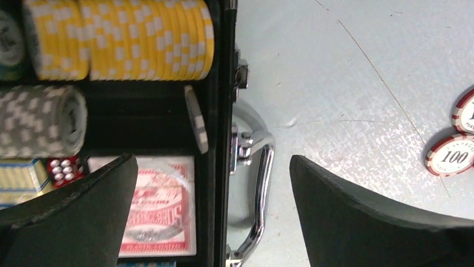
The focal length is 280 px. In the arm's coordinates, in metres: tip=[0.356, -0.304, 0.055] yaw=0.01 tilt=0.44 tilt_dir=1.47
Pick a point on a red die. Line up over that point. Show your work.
Red die: at (65, 168)
Going straight down, the gripper lands at: (210, 155)
Gap right in the image ≈ -0.089 m
Gap up in the image ≈ -0.016 m
Image right, in the arm's axes = (cos(yaw), sin(yaw)) = (cos(0.01), sin(0.01)) = (1.000, 0.010)
Image up, in the arm's axes = (-sin(yaw), cos(yaw)) = (-0.010, 1.000)
Move = gap right * image right + gap up * image up = -0.089 * (1.000, 0.010) + (-0.016) * (-0.010, 1.000) = (-0.089, -0.017) m
Target = tip + move = (0.356, -0.304) + (-0.089, -0.017) = (0.267, -0.321) m
Length of the move = sqrt((-0.089)^2 + (-0.017)^2) = 0.091 m
Lined up already (within 0.02 m)? 0.091 >= 0.02, so no
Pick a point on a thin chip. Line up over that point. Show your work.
Thin chip: at (193, 106)
Going straight down, the gripper lands at: (210, 155)
Gap right in the image ≈ -0.008 m
Gap up in the image ≈ 0.028 m
Image right, in the arm's axes = (cos(yaw), sin(yaw)) = (cos(0.01), sin(0.01)) = (1.000, 0.010)
Image up, in the arm's axes = (-sin(yaw), cos(yaw)) = (-0.010, 1.000)
Move = gap right * image right + gap up * image up = -0.008 * (1.000, 0.010) + 0.028 * (-0.010, 1.000) = (-0.008, 0.028) m
Target = tip + move = (0.356, -0.304) + (-0.008, 0.028) = (0.348, -0.276) m
Length of the move = sqrt((-0.008)^2 + 0.028^2) = 0.029 m
Lined up already (within 0.02 m)? 0.029 >= 0.02, so no
